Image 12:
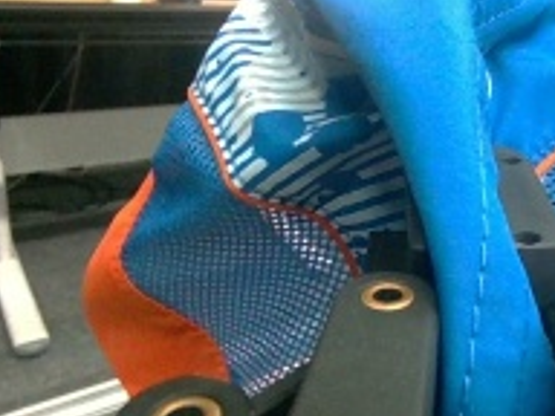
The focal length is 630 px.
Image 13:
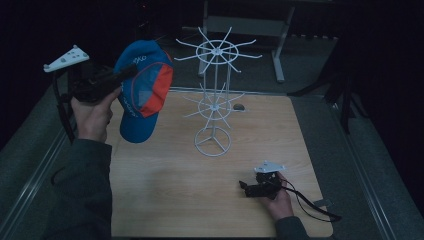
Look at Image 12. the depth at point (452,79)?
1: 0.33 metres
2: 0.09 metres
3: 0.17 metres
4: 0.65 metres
2
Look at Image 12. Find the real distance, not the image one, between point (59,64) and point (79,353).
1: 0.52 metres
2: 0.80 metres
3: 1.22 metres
2
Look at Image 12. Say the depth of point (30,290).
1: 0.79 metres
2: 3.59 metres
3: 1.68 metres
3
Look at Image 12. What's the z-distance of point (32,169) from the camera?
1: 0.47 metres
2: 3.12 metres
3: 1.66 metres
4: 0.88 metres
3
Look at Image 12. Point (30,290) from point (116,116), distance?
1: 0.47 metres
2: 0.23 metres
1
